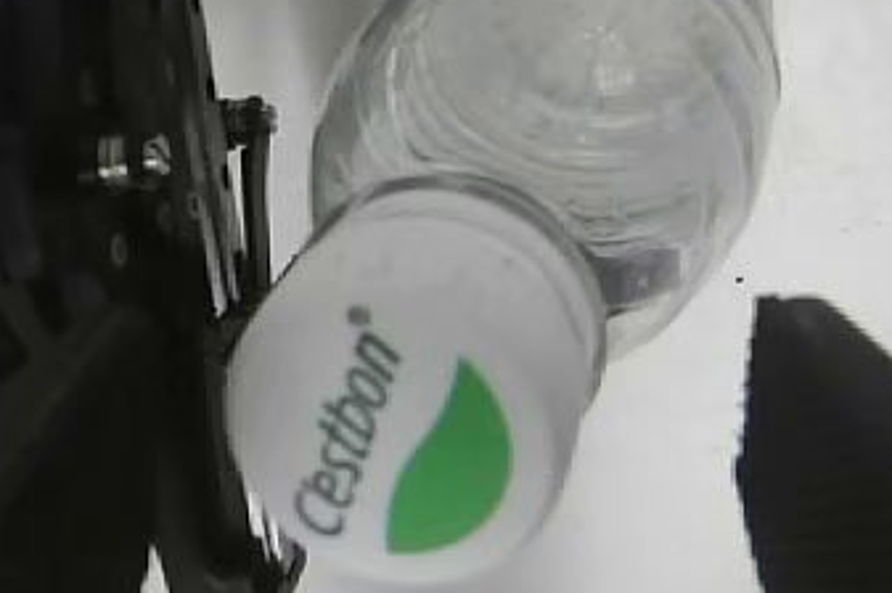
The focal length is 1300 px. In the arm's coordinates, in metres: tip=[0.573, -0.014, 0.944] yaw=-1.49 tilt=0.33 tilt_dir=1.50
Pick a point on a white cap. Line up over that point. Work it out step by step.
White cap: pixel (414, 374)
Where the gripper would land: (451, 399)
Gap right in the picture ≈ -0.002 m
Gap up in the picture ≈ 0.006 m
Picture right, in the arm's axes = (cos(yaw), sin(yaw)) = (cos(-1.49), sin(-1.49)) = (0.081, -0.997)
Picture up, in the arm's axes = (-sin(yaw), cos(yaw)) = (0.997, 0.081)
Move = gap right × picture right + gap up × picture up = -0.002 × (0.081, -0.997) + 0.006 × (0.997, 0.081) = (0.006, 0.002) m
Target = tip + move = (0.573, -0.014) + (0.006, 0.002) = (0.579, -0.012) m
Length of the move = √(0.006² + 0.002²) = 0.006 m
Lined up to begin with (within 0.02 m)? 0.006 < 0.02, so yes
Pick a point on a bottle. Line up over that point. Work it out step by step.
Bottle: pixel (538, 154)
Where the gripper would land: (451, 399)
Gap right in the picture ≈ -0.002 m
Gap up in the picture ≈ 0.007 m
Picture right, in the arm's axes = (cos(yaw), sin(yaw)) = (cos(-1.49), sin(-1.49)) = (0.081, -0.997)
Picture up, in the arm's axes = (-sin(yaw), cos(yaw)) = (0.997, 0.081)
Move = gap right × picture right + gap up × picture up = -0.002 × (0.081, -0.997) + 0.007 × (0.997, 0.081) = (0.007, 0.003) m
Target = tip + move = (0.573, -0.014) + (0.007, 0.003) = (0.580, -0.011) m
Length of the move = √(0.007² + 0.003²) = 0.008 m
Lined up to begin with (within 0.02 m)? 0.008 < 0.02, so yes
